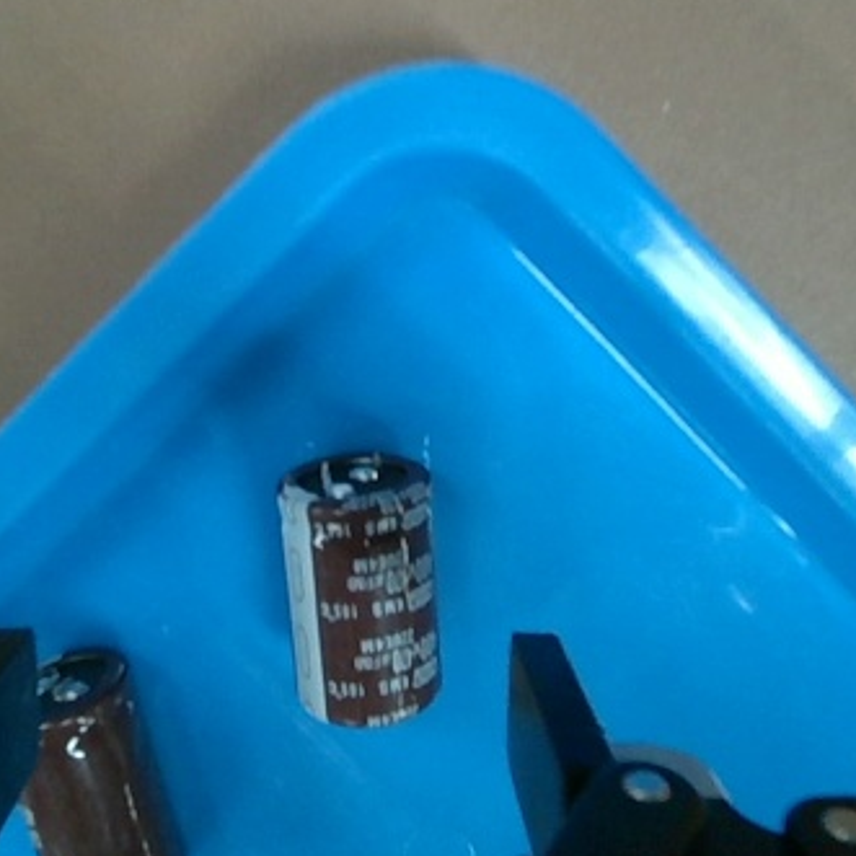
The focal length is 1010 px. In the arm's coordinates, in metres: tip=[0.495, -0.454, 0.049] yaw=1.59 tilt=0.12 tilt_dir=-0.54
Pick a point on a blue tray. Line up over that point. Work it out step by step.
Blue tray: at (712, 337)
Where the gripper would land: (287, 627)
Offset right in the picture ≈ 0.075 m
Offset up in the picture ≈ 0.057 m
Picture right, in the arm's axes = (cos(yaw), sin(yaw)) = (cos(1.59), sin(1.59)) = (-0.019, 1.000)
Picture up, in the arm's axes = (-sin(yaw), cos(yaw)) = (-1.000, -0.019)
Move = offset right × picture right + offset up × picture up = 0.075 × (-0.019, 1.000) + 0.057 × (-1.000, -0.019) = (-0.058, 0.074) m
New position = tip + move = (0.495, -0.454) + (-0.058, 0.074) = (0.437, -0.380) m
Distance to move = √((-0.058)² + 0.074²) = 0.094 m
Lined up already (within 0.02 m)? 0.094 ≥ 0.02, so no
